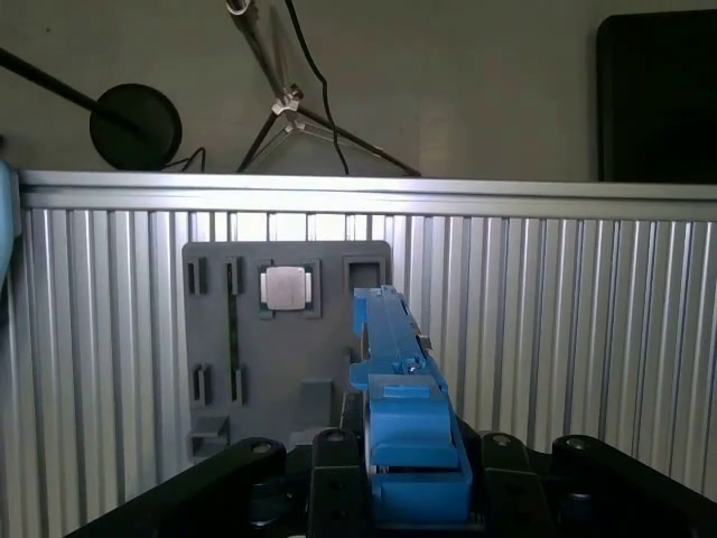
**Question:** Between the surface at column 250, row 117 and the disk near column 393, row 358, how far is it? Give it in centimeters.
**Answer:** 122.9 cm

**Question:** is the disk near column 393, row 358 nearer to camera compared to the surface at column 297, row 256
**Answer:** yes

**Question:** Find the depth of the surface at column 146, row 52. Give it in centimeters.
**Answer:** 121.8 cm

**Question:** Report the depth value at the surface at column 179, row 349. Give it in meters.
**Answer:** 0.451 m

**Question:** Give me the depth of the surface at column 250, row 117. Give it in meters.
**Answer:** 1.239 m

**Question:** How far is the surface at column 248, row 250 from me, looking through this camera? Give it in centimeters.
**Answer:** 43.9 cm

